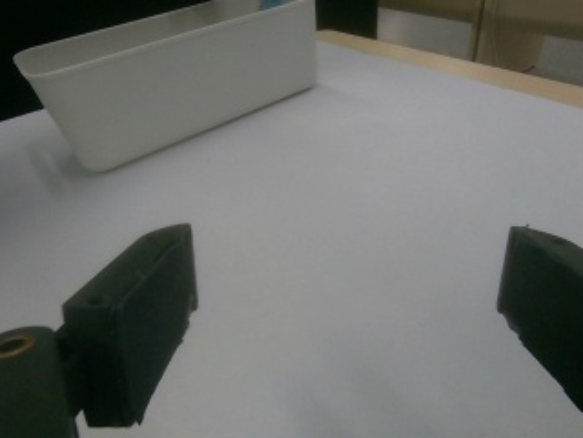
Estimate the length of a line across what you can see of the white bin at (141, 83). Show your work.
Physical size ≈ 25.6 cm
Opposite edges: (51, 113), (314, 44)
Size in the image = √((314 - 51)² + (113 - 44)²) = 272 px
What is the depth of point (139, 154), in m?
0.364
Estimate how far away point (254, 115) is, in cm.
41.5
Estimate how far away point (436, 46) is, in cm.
237.7
